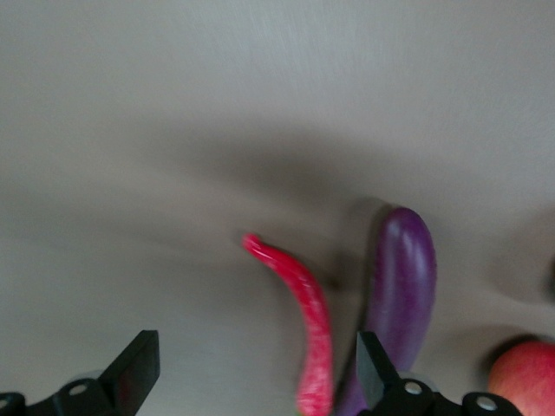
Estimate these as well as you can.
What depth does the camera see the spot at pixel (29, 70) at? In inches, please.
About 7.9 inches from the camera.
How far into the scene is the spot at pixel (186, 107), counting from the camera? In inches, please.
Estimated at 8.1 inches.
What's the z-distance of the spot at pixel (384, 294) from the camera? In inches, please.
Looks like 8.5 inches.
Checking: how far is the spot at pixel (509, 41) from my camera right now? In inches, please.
The depth is 7.4 inches.
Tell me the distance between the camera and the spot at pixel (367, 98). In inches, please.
Estimated at 7.9 inches.
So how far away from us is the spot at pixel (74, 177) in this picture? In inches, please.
Roughly 8.8 inches from the viewpoint.
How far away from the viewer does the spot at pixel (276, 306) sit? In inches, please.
Around 10.0 inches.
